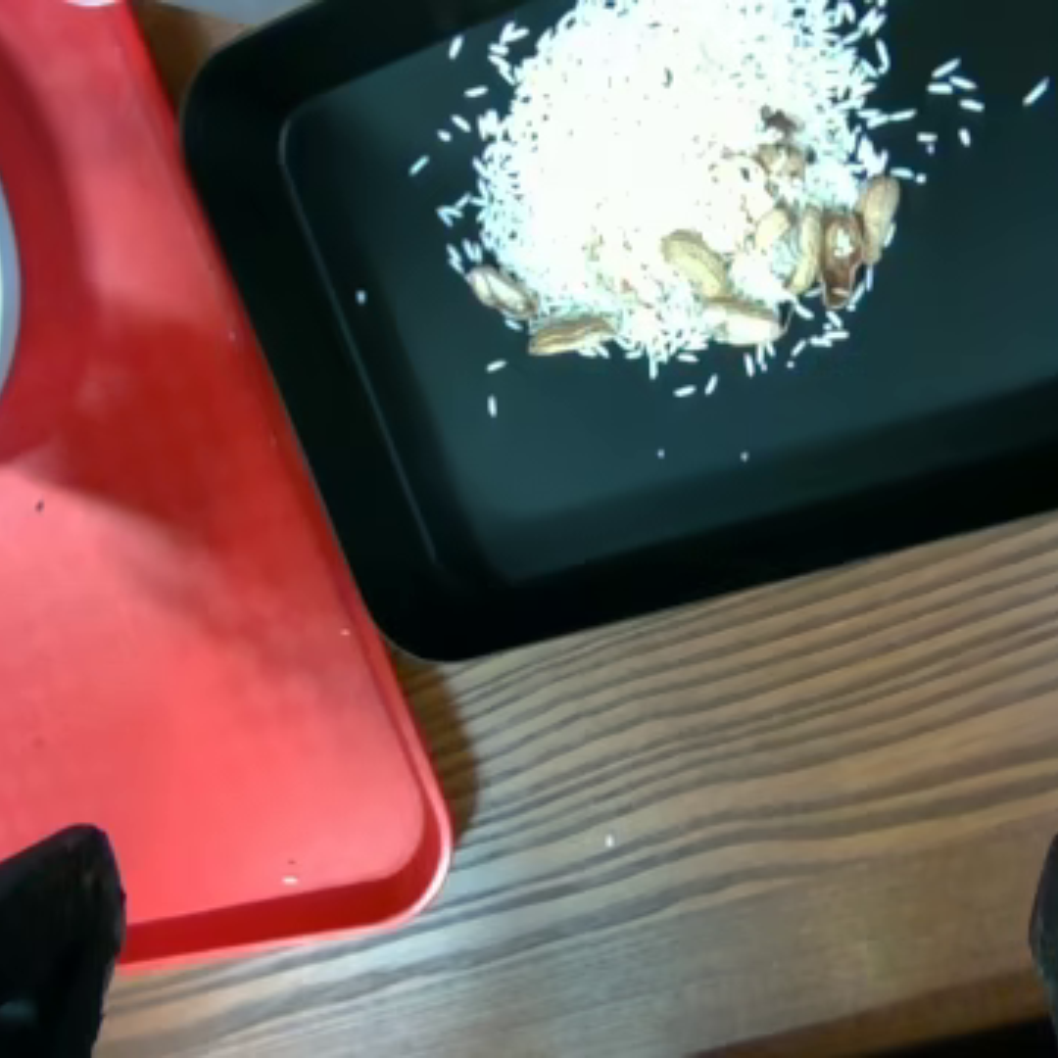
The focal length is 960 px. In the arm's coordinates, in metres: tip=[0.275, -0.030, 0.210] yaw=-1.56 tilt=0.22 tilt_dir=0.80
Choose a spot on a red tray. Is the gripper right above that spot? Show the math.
Red tray: pixel (124, 680)
Going straight down, the gripper lands at: (685, 452)
Offset right in the picture ≈ -0.213 m
Offset up in the picture ≈ -0.099 m
Picture right, in the arm's axes = (cos(yaw), sin(yaw)) = (cos(-1.56), sin(-1.56)) = (0.011, -1.000)
Picture up, in the arm's axes = (-sin(yaw), cos(yaw)) = (1.000, 0.011)
Move = offset right × picture right + offset up × picture up = -0.213 × (0.011, -1.000) + (-0.099) × (1.000, 0.011) = (-0.101, 0.212) m
Target = tip + move = (0.275, -0.030) + (-0.101, 0.212) = (0.174, 0.182) m
Distance to move = √((-0.101)² + 0.212²) = 0.235 m
Lined up (within 0.02 m)? 0.235 ≥ 0.02, so no
